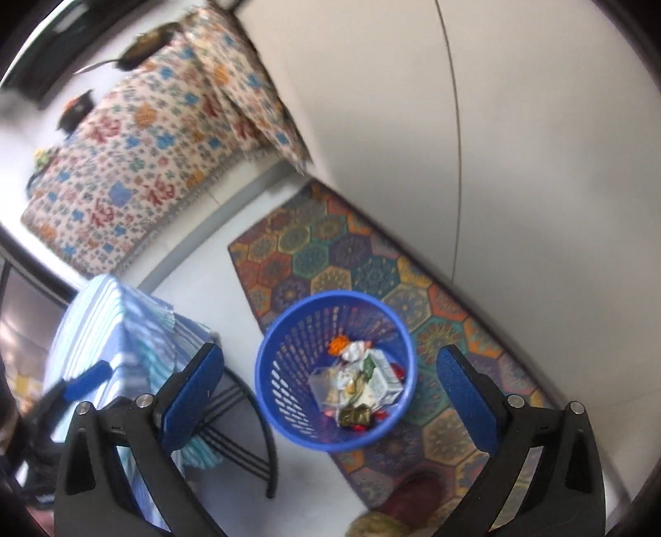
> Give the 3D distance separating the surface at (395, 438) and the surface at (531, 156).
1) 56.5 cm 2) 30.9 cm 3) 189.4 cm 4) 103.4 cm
1)
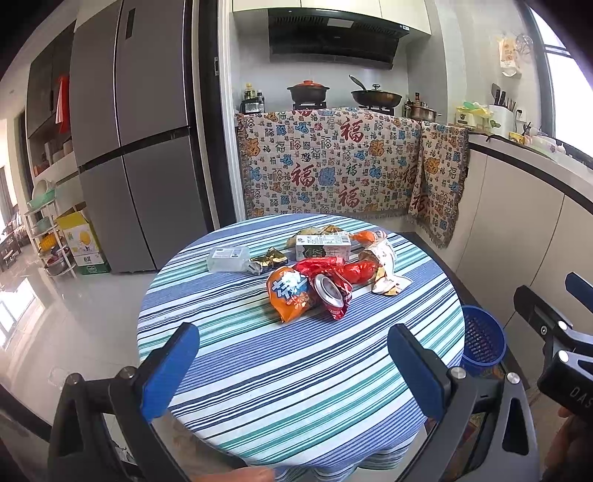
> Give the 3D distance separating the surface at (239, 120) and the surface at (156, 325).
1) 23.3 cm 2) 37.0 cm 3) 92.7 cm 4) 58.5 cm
3)
